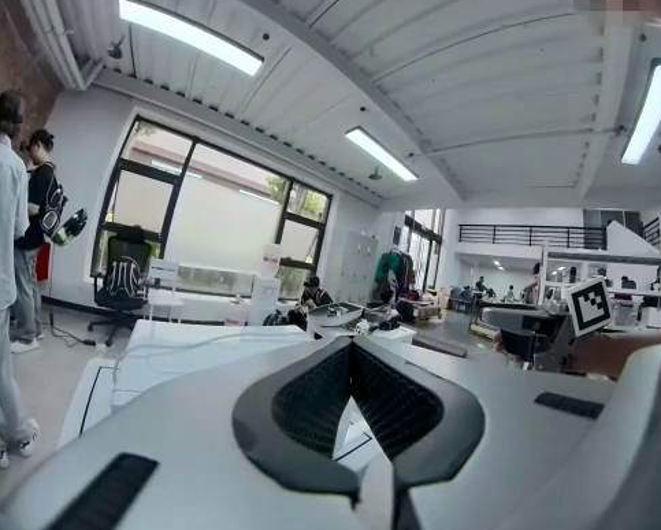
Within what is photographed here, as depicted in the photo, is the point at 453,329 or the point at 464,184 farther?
the point at 453,329

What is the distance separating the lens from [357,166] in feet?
10.38

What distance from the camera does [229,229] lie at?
9.938ft

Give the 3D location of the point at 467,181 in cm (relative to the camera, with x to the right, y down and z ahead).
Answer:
(217.5, -128.6, 269.9)

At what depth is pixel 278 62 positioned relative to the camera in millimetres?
1313

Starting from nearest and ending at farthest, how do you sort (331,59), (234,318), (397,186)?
(331,59)
(234,318)
(397,186)

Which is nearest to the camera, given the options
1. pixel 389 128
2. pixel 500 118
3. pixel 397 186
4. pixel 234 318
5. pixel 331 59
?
pixel 331 59

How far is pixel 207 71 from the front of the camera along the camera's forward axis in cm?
145.4

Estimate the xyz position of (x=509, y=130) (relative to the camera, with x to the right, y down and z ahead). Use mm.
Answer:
(1831, -1325, 1389)

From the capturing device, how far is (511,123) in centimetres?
129.8

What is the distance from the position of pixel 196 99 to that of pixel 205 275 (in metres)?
2.48

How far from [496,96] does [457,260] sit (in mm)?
4606

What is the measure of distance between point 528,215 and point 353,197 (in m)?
4.31

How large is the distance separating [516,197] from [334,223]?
3212 millimetres

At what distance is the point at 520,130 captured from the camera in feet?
4.33

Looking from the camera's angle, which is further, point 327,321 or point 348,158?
point 348,158

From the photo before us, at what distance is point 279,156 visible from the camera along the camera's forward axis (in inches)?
115.37

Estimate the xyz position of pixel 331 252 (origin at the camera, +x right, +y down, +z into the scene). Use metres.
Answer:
(0.023, -0.224, 3.808)

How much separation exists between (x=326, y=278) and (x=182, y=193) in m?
2.71

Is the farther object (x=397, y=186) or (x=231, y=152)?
(x=397, y=186)

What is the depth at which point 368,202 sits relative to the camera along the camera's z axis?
4.22 metres

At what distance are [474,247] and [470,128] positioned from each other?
12.872 ft

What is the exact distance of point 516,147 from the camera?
156.9 cm
